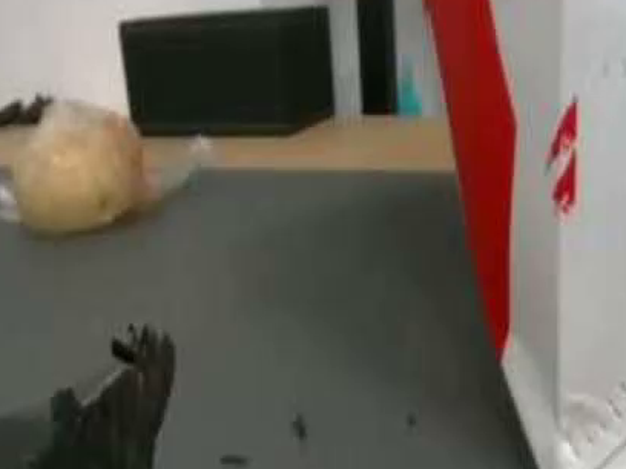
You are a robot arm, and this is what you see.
Would you say the surface at x=272, y=94 or the surface at x=344, y=172 is farther from the camera?
surface at x=272, y=94
Checking: how far is the surface at x=295, y=167 from my camera right now, in centimeters?
65.6
Which one is closer up, the surface at x=370, y=48 or the surface at x=218, y=436?
surface at x=218, y=436
Depth difference? the surface at x=26, y=77 vs. the surface at x=602, y=385. Report lengths in centimeters.
96.8
Any idea how far the surface at x=344, y=172 is from the surface at x=370, y=48, in centimeters?
44.6
